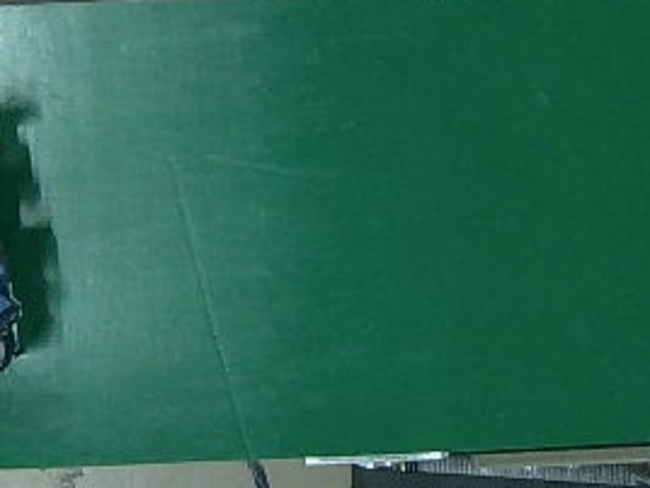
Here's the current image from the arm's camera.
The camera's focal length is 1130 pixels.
Estimate how far from the lens point (578, 452) is. [centimetres]
Around 36.5cm.
Is point (474, 438) out past 30cm from the camera? Answer yes or no.
yes
is point (54, 433) closer than 24cm to the camera
Answer yes or no.
no
I want to know how far point (452, 127) is from the camera. [centimetres]
35.6cm or so.
What is the distance between the camera and point (54, 117), in centimetres?
Around 36.7cm.
